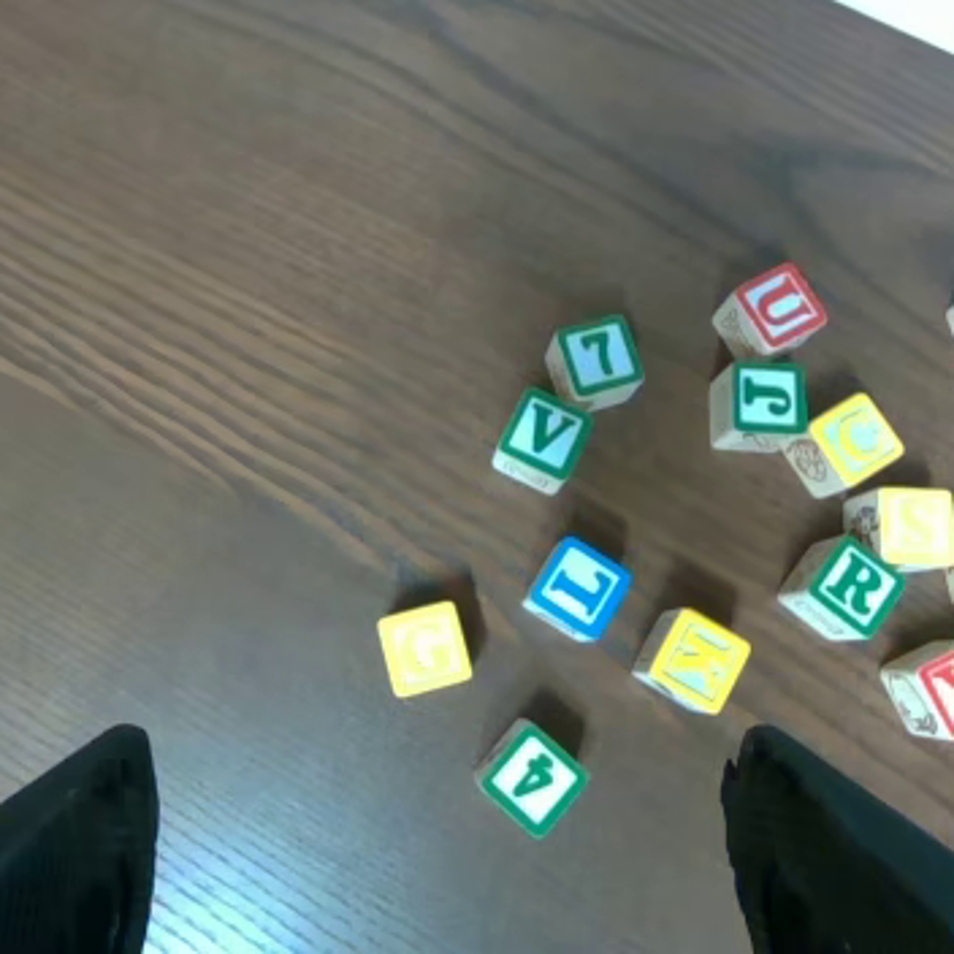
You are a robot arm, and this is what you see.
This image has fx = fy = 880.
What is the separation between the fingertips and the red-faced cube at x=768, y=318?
31.5 centimeters.
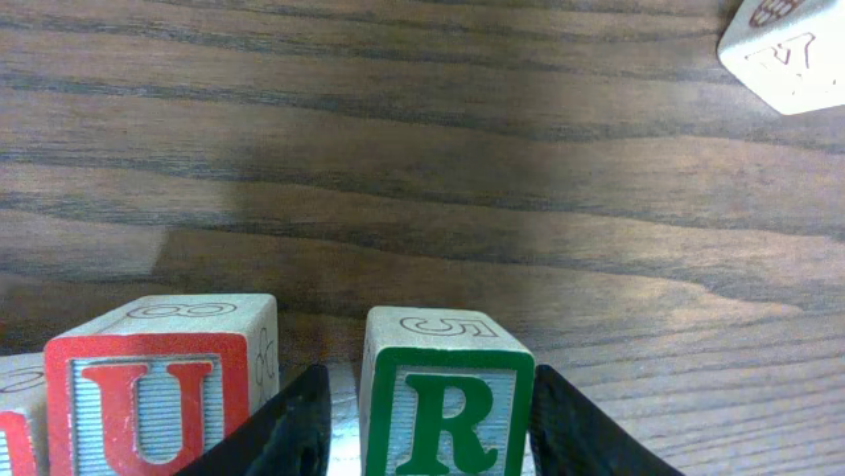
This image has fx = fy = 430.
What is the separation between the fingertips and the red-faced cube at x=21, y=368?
7.9 centimeters.
